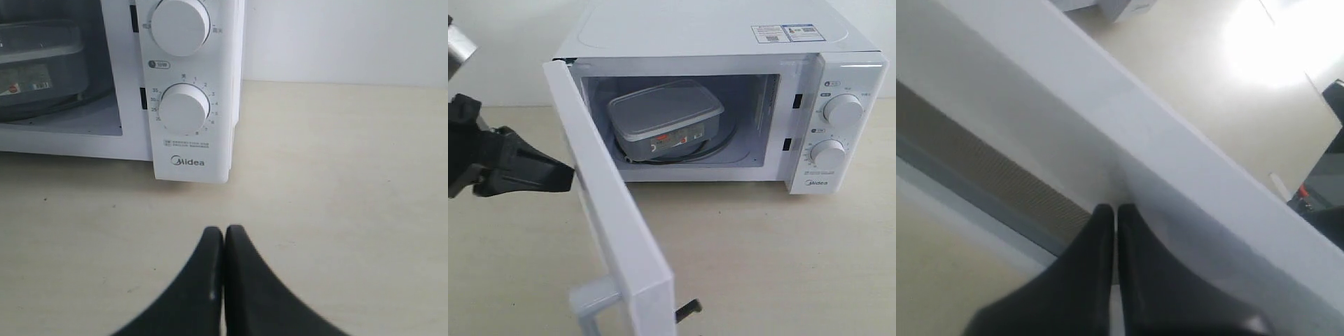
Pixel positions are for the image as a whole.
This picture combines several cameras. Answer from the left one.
> Given 20 centimetres, is the point at (x=80, y=328) nearer the camera than that?
no
> What's the camera depth reading for the pale table @ (x=344, y=178), in cm?
44.8
> Quick one: the point at (x=436, y=282) nearer the lens than the point at (x=169, y=177)?
yes
> What's the distance from my viewpoint to the point at (x=179, y=37), in cm?
28.9
> Is distance camera to the point at (x=441, y=130) smaller than 20 centimetres?
no
